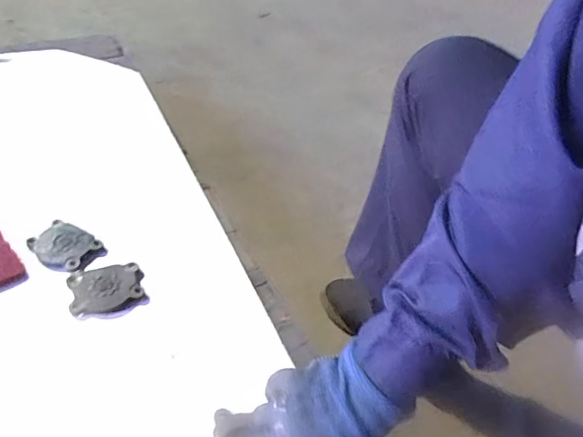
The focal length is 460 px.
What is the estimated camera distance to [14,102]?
931 millimetres

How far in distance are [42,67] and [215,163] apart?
1.450 feet

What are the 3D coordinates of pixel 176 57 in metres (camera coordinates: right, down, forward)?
(-0.342, -0.480, 1.365)

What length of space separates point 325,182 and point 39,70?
2.195 ft

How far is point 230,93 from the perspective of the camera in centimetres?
114.1

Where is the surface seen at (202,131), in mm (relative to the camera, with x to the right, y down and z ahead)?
(-201, -196, 1035)

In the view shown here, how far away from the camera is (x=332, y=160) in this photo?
39.82 inches

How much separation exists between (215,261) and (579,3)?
518 mm

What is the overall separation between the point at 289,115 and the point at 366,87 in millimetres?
218

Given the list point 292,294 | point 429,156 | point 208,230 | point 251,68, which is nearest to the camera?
point 429,156

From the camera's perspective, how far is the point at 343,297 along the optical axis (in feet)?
2.434

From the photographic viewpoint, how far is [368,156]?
101.2cm

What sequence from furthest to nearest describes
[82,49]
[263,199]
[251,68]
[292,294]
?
1. [251,68]
2. [82,49]
3. [263,199]
4. [292,294]

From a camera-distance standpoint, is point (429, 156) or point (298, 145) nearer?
point (429, 156)

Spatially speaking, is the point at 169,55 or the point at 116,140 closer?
the point at 116,140

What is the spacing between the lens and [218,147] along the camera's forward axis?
39.86 inches

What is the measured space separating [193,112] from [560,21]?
935mm

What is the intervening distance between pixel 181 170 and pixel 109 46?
20.45 inches

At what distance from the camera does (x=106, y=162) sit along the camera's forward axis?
93.7cm

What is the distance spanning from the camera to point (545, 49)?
24.4 centimetres

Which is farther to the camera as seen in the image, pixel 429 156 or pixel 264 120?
pixel 264 120

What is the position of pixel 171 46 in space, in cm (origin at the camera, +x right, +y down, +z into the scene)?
(-36.4, -52.2, 139.6)

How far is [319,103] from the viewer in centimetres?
113.7
